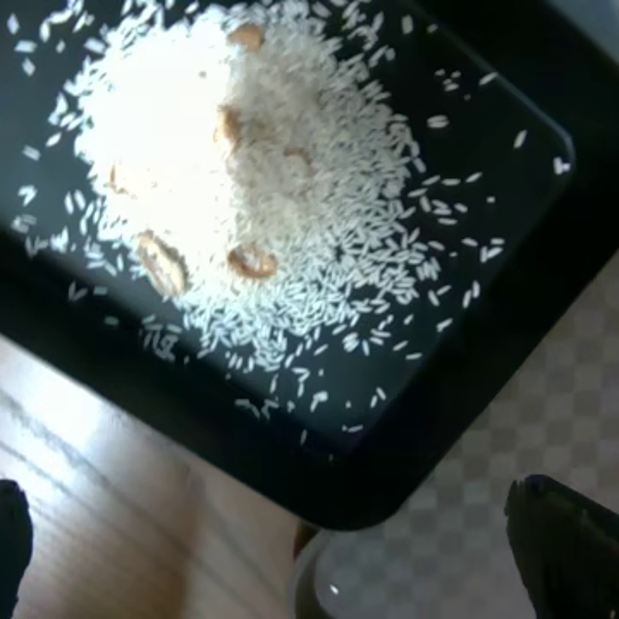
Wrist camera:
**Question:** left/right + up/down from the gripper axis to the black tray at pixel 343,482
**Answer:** Right 3.3 centimeters, then down 9.6 centimeters.

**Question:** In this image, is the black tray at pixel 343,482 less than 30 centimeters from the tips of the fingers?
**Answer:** Yep.

